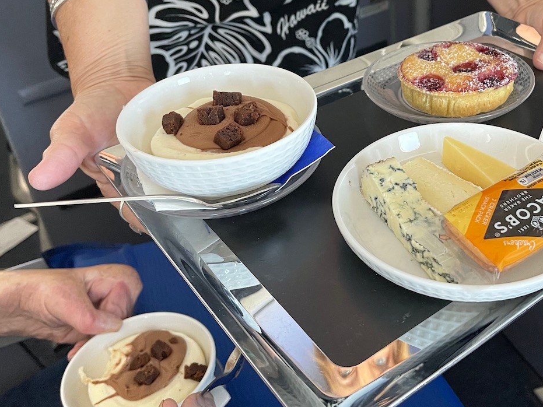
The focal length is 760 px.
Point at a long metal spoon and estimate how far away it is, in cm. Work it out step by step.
Pixel: (177, 196)
Edges: (14, 207), (314, 165)
Size in pixels = √((314 − 14)² + (207 − 165)²) = 303 px
True size ≈ 20.0 cm
Distance from the camera = focal length × true size / size in pixels = 760 × 20.0 / 303 = 50.2 cm
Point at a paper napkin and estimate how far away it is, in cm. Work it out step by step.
Pixel: (304, 161)
Edges: (147, 193), (332, 147)
Size in pixels = √((332 − 147)² + (193 − 147)²) = 191 px
True size ≈ 13.1 cm
Distance from the camera = focal length × true size / size in pixels = 760 × 13.1 / 191 = 52.1 cm
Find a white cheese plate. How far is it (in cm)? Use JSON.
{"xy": [393, 252], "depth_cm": 47.7}
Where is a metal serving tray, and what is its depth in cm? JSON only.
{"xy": [429, 322], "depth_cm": 43.2}
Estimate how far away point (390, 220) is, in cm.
48.7
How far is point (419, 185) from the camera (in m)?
0.510
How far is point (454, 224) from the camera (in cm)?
45.8
